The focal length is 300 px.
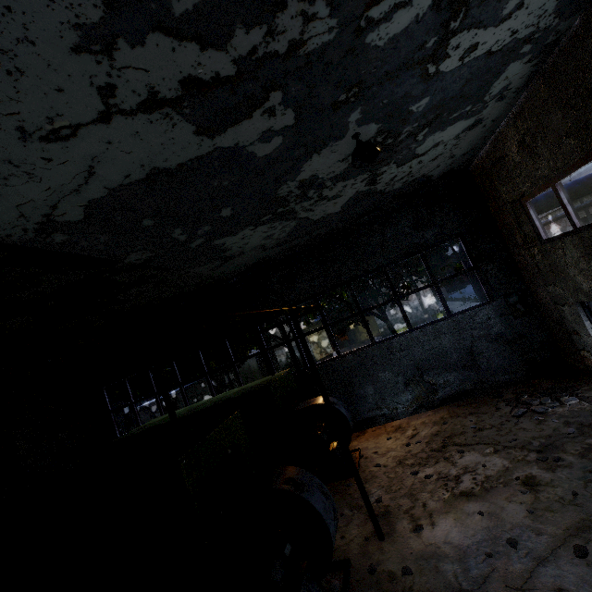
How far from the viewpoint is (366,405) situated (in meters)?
10.4

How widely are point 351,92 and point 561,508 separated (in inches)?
278

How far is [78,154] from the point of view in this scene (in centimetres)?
341

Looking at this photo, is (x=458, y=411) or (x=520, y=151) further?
(x=458, y=411)

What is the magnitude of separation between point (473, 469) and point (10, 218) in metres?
9.22

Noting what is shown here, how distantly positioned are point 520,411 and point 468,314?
3.10 meters

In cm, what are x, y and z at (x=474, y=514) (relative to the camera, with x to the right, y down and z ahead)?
(310, 381, 515)

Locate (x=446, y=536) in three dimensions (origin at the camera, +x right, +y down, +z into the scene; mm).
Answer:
(2517, 4020, 4957)

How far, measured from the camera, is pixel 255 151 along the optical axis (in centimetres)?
460

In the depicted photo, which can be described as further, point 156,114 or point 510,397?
point 510,397

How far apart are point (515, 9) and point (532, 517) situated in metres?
7.33

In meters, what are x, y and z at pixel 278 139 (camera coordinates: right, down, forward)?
(-0.26, -2.40, 4.54)

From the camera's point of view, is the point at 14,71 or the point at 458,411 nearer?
the point at 14,71

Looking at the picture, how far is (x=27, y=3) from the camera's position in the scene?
207 centimetres

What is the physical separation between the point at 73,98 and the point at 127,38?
0.80 metres

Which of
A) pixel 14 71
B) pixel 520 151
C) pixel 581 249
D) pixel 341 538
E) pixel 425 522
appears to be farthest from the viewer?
pixel 520 151

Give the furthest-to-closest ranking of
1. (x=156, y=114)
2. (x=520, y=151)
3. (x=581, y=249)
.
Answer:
(x=520, y=151) → (x=581, y=249) → (x=156, y=114)

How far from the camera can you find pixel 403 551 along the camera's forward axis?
4980 mm

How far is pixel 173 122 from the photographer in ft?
11.5

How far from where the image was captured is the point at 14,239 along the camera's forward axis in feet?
14.4

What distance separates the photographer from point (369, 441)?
9.38m

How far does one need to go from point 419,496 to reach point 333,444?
104 inches

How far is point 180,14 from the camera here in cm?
248
